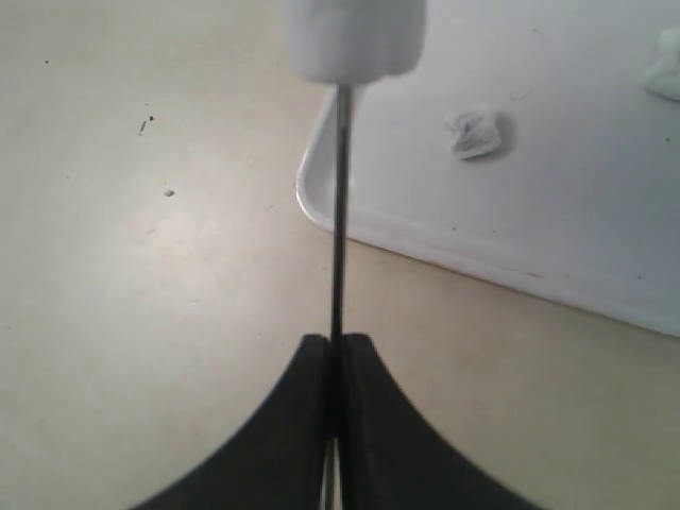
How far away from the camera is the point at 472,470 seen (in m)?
0.068

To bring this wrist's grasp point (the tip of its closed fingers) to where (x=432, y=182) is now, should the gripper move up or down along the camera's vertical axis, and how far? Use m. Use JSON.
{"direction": "up", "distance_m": 0.058}

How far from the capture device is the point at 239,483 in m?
0.063

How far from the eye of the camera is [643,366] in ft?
0.700

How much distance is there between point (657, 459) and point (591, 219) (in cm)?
9.9

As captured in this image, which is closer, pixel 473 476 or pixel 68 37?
pixel 473 476

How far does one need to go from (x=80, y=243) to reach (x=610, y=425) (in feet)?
1.069

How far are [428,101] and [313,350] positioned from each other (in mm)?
210

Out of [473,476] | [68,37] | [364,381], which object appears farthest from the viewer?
[68,37]

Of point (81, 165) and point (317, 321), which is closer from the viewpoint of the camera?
point (317, 321)

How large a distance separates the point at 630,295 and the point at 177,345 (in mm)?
233

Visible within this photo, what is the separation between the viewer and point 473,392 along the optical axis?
0.235 m

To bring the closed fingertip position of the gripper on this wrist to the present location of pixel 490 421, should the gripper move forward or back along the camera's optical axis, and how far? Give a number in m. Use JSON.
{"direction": "forward", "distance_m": 0.108}

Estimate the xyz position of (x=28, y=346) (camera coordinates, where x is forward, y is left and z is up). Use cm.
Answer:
(34.8, 20.4, -7.5)

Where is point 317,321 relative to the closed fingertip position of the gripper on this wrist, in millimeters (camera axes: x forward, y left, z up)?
(153, 11, -14)

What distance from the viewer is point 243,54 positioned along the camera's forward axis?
1.142 feet

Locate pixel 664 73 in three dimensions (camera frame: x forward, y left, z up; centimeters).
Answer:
(23.8, -14.7, 7.2)

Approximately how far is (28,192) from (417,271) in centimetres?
30.4

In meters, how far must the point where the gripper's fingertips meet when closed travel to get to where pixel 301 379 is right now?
0.028

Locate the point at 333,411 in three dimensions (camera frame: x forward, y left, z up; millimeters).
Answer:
(103, 1, -35)

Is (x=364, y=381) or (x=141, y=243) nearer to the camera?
(x=364, y=381)

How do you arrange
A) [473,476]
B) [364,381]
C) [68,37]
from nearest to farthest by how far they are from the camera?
[473,476], [364,381], [68,37]

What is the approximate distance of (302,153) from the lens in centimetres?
30.8

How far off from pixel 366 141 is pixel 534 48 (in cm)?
9.8

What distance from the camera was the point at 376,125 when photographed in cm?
29.3

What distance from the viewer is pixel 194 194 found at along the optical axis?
0.330 metres

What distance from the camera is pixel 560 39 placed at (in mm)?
267
